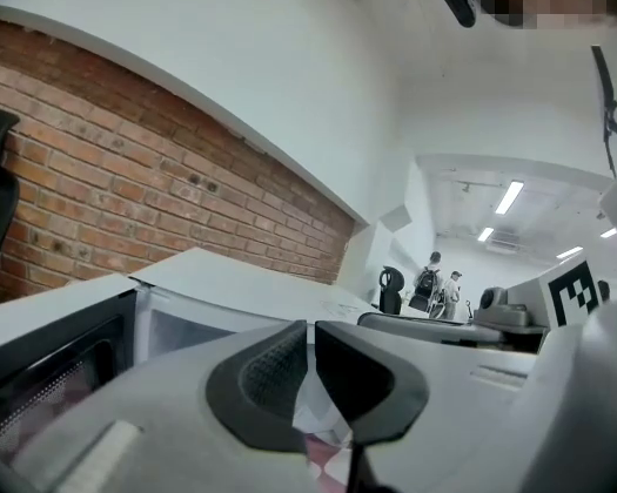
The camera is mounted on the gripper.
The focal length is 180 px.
**Question:** How far from the camera would you say the surface at (199, 209) is? Roughly is fine.
**Answer:** 61 centimeters

**Question:** what is distance between the surface at (299, 203) and the surface at (367, 270)
Roughly is fine.
**Answer:** 79 centimeters

**Question:** Roughly how far is the surface at (369, 195) from the surface at (395, 155) in the actual scene? Roughly is fine.
**Answer:** 48 centimeters

**Question:** what is distance of the surface at (395, 155) to the camera
Roughly is fine.
**Answer:** 133 centimeters

**Question:** Looking at this photo, would you say the surface at (299, 203) is nearer to the camera than the surface at (276, 117)? (Y/N)
**Answer:** N

